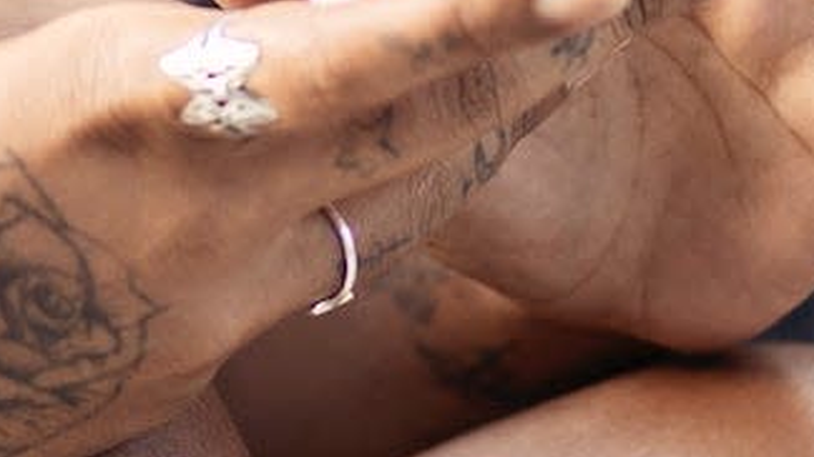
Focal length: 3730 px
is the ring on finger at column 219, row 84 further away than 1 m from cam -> no
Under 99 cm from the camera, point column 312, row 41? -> yes
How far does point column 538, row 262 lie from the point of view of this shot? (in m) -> 0.88 m
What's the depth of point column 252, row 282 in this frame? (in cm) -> 72 cm
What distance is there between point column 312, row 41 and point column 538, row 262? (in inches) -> 10 in
